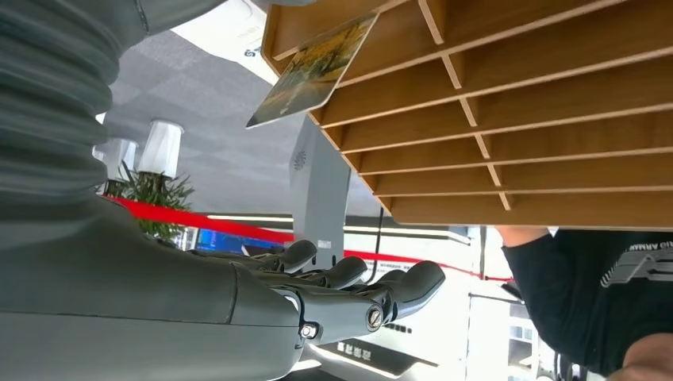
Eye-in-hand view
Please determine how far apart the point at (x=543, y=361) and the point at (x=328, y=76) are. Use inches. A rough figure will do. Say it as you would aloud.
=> Eighty-two inches
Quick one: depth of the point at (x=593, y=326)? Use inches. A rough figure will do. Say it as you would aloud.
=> Twenty-five inches
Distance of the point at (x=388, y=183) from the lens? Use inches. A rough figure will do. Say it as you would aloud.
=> Eleven inches
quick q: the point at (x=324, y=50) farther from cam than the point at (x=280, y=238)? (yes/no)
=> No
